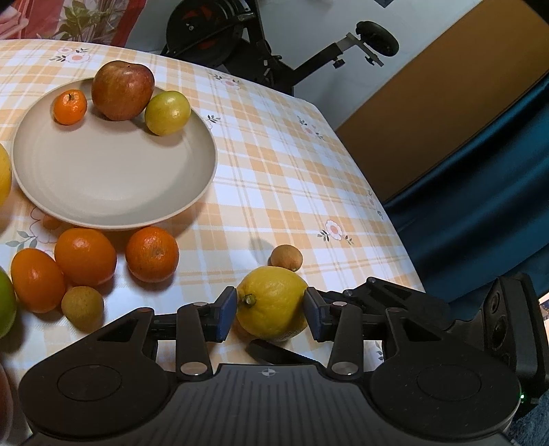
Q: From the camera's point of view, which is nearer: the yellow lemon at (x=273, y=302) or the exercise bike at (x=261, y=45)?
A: yellow lemon
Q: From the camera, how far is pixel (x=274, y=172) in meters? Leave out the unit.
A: 0.321
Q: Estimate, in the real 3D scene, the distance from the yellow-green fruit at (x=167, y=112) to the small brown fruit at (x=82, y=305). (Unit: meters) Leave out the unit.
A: 0.183
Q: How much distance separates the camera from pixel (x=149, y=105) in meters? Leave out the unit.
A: 0.205
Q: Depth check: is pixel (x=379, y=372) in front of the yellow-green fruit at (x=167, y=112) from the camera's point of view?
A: yep
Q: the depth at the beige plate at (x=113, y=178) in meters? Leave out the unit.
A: 0.184
